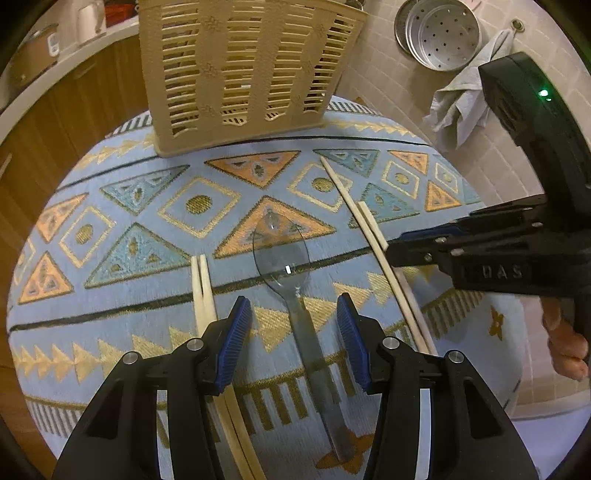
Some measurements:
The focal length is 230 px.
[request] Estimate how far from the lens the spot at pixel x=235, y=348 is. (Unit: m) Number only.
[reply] 0.090
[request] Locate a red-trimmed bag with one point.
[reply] Not in this picture.
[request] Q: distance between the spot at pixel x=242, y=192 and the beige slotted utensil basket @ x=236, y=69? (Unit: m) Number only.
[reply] 0.100
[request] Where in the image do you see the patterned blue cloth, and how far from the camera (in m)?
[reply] x=110, y=295, 0.109 meters
